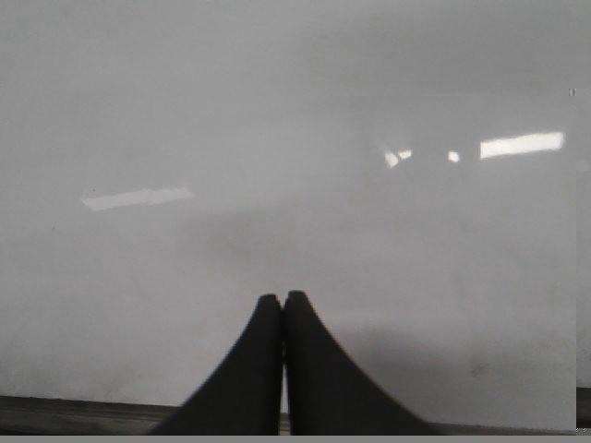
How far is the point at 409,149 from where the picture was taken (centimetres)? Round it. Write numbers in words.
eighteen centimetres
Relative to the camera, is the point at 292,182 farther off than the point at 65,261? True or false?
false
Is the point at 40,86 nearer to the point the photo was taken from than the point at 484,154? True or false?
false
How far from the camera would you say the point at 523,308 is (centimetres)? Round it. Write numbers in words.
eighteen centimetres
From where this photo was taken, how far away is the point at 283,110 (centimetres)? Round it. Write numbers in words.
nineteen centimetres
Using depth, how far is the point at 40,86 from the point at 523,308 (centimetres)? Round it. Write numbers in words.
twenty-five centimetres
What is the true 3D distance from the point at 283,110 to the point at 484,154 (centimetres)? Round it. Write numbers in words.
eight centimetres
